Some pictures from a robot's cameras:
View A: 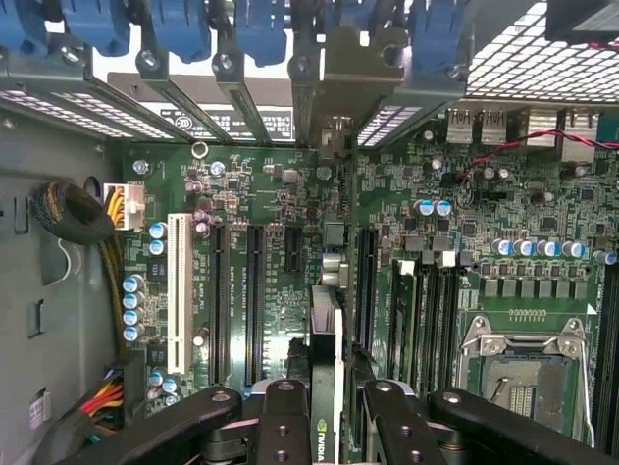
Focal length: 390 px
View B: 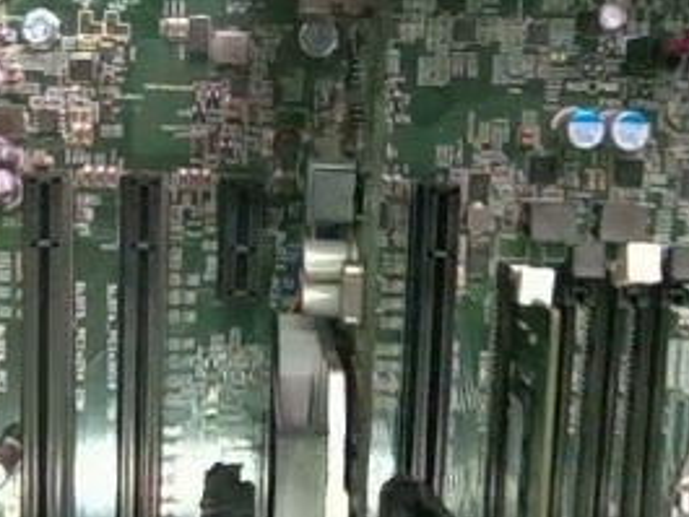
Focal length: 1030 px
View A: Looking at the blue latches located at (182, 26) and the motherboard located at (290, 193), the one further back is the motherboard.
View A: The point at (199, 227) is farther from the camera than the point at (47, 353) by 39 millimeters.
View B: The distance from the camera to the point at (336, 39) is 213 millimeters.
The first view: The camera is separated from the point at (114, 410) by 194 millimeters.
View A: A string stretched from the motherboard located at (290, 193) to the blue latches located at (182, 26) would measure 129 millimeters.
